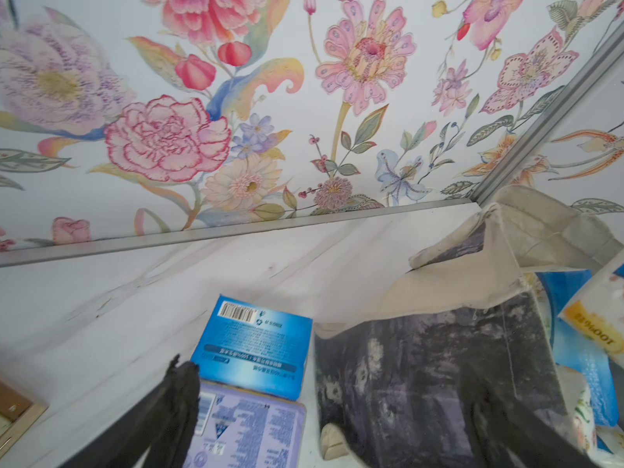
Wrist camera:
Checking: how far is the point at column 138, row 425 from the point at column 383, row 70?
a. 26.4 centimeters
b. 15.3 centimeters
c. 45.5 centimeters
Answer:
c
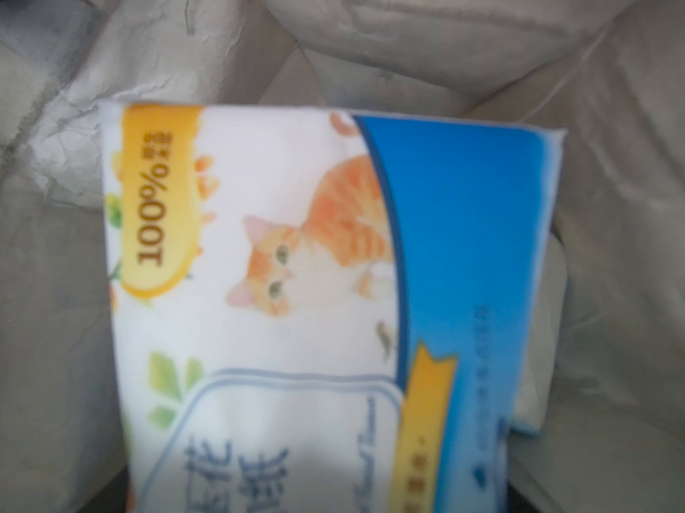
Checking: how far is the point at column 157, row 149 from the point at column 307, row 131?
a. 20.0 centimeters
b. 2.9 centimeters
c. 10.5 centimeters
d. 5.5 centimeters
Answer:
b
